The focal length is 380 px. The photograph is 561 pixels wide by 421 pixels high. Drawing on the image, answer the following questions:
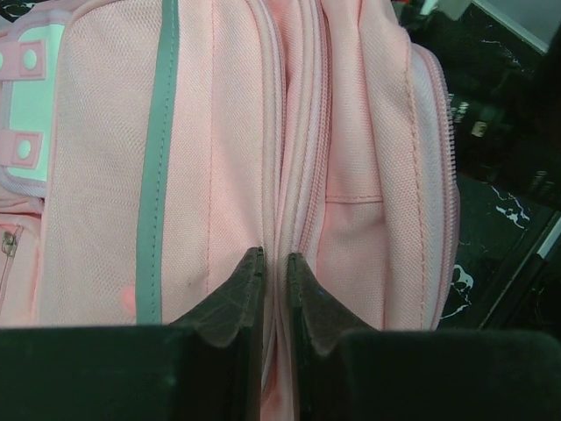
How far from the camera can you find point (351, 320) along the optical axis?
78 millimetres

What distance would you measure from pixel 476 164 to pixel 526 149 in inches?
0.93

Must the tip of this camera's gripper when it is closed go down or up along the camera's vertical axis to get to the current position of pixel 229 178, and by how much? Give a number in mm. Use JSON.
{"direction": "up", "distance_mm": 31}

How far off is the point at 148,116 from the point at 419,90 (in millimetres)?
103

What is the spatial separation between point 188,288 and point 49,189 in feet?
0.27

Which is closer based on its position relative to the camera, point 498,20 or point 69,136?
point 69,136

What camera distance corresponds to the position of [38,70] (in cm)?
18.2

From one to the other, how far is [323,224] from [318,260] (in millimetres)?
16

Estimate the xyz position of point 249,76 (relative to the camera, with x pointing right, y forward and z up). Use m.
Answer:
(-0.012, 0.146, 0.051)

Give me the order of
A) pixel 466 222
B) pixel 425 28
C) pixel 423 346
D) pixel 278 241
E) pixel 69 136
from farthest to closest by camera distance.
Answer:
pixel 466 222 > pixel 425 28 > pixel 69 136 > pixel 278 241 > pixel 423 346

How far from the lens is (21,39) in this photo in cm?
18.7

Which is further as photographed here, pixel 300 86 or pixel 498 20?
pixel 498 20

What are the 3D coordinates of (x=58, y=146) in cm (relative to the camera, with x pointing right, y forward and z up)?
(-9.7, 16.5, 2.8)

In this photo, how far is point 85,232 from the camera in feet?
0.52

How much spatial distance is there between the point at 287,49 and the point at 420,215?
0.08 meters

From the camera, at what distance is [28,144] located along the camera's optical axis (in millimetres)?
187

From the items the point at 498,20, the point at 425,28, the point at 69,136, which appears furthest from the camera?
the point at 498,20

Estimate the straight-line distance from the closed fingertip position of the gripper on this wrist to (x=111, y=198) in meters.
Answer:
0.07

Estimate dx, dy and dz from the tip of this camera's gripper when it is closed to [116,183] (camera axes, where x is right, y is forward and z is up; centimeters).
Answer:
(-6.5, 0.4, 3.0)

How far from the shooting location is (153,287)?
14.2 cm

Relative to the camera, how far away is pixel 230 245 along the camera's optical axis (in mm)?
140

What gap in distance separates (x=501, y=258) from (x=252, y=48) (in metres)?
0.37

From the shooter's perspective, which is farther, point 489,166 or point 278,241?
point 489,166

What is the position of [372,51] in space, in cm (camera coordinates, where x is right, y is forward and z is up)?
(3.6, 14.7, 6.2)

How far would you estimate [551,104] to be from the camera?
0.457ft

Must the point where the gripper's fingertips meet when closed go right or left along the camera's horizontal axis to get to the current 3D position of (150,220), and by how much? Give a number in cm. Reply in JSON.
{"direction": "left", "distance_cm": 4.8}

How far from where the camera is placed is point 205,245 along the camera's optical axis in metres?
0.14
